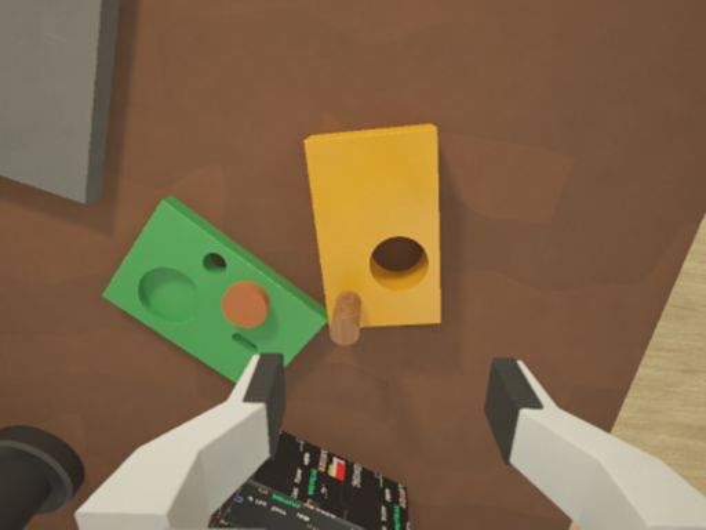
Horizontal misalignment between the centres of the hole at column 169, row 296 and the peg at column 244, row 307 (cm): 5.6
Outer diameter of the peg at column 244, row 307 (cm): 3.1
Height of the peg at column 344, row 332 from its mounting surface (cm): 3.6
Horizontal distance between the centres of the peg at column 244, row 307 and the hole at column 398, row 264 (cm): 10.8
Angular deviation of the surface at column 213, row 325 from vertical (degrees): 90
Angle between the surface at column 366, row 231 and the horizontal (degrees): 0
